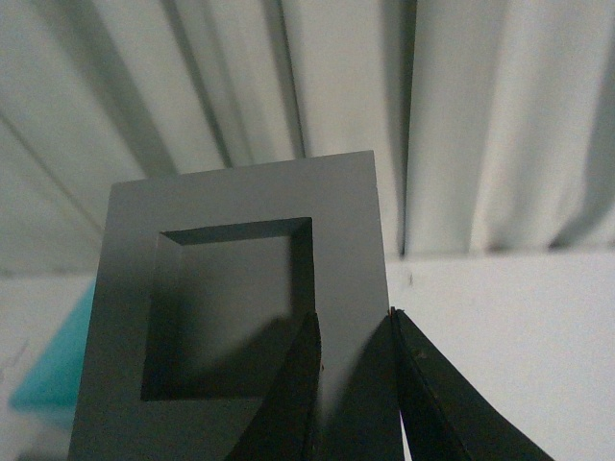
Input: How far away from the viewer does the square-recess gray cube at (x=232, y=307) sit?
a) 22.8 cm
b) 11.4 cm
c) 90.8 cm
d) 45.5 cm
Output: b) 11.4 cm
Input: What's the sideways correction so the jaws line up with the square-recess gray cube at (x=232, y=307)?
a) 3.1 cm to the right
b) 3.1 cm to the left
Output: b) 3.1 cm to the left
